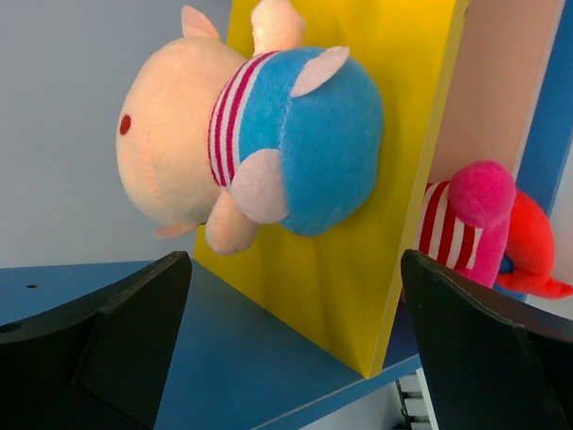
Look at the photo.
Q1. Say the depth of the spot at x=133, y=387. (Unit: cm)
A1. roughly 10.0 cm

Q2. How far back from the lens is the spot at x=418, y=2, in cm?
A2. roughly 17.9 cm

Q3. Which is the closer of the two, the spot at x=125, y=339 or the spot at x=248, y=187?
A3. the spot at x=125, y=339

Q4. I need the actual distance from the spot at x=133, y=387 to the spot at x=489, y=192, not the on-screen one. (Unit: cm)
A4. roughly 20.5 cm

Q5. Which is more close to camera, the spot at x=26, y=67 or the spot at x=489, y=192?
A5. the spot at x=489, y=192

Q6. Work out how far the spot at x=103, y=63 is from the camera's viewpoint. (Unit: cm)
A6. roughly 42.2 cm

Q7. Straight-line distance, the spot at x=26, y=67 to the spot at x=418, y=2, in cm?
A7. roughly 37.5 cm

